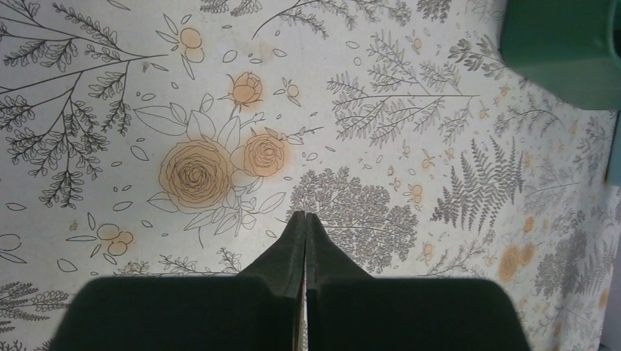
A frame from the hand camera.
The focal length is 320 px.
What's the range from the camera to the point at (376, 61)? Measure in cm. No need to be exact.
23 centimetres
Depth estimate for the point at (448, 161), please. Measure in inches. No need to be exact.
11 inches
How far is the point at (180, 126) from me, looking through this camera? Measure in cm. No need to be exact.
17 centimetres
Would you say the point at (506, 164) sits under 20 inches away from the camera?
Yes
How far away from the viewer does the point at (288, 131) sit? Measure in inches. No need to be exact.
8 inches
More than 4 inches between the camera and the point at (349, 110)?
Yes
